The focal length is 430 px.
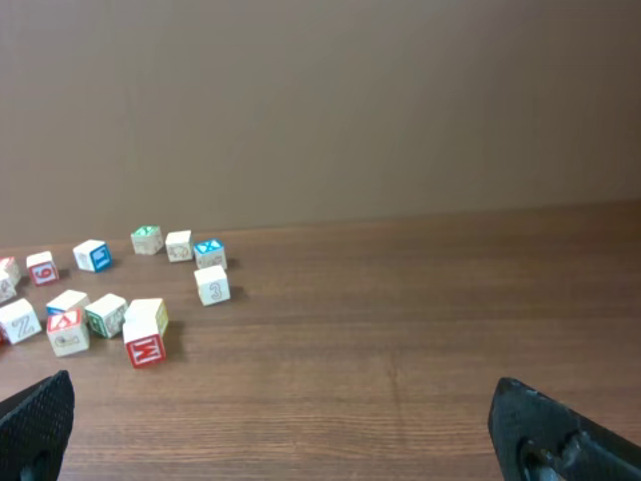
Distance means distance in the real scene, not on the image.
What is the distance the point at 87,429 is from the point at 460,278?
1.248ft

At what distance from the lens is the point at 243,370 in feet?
1.197

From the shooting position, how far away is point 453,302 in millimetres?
442

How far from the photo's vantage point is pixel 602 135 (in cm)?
60.4

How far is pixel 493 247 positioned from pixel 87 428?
465mm

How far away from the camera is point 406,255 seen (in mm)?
533

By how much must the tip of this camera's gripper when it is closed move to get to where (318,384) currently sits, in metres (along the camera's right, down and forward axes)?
(0.007, 0.080, 0.254)

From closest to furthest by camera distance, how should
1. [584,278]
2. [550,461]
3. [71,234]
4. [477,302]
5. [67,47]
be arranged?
[550,461] < [477,302] < [584,278] < [67,47] < [71,234]

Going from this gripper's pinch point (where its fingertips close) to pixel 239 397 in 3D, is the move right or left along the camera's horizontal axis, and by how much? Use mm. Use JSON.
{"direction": "left", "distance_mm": 55}

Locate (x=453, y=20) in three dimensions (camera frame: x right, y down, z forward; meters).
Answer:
(0.157, -0.262, 0.528)

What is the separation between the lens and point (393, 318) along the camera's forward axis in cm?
42.1

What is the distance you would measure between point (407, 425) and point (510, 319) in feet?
0.532

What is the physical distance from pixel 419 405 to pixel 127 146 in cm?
48.7

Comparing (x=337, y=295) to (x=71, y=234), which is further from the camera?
(x=71, y=234)

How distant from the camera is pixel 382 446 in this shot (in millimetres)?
295

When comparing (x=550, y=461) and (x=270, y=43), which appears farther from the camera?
(x=270, y=43)

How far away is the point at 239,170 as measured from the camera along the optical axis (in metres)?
0.596

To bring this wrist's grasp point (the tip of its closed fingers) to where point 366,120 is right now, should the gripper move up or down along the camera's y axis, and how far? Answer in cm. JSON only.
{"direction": "up", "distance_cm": 19.2}

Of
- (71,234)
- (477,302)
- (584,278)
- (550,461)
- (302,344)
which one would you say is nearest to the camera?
(550,461)

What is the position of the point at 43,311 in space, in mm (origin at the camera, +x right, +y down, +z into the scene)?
(-312, 81, 459)

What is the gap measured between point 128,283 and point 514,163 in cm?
53.2

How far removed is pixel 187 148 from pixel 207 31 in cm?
15.1

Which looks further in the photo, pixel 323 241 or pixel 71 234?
pixel 71 234

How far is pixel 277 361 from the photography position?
374 millimetres

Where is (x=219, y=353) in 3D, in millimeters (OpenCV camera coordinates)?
(-92, 102, 386)

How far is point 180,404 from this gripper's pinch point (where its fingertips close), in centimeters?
27.6

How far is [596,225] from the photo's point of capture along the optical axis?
58.1 cm
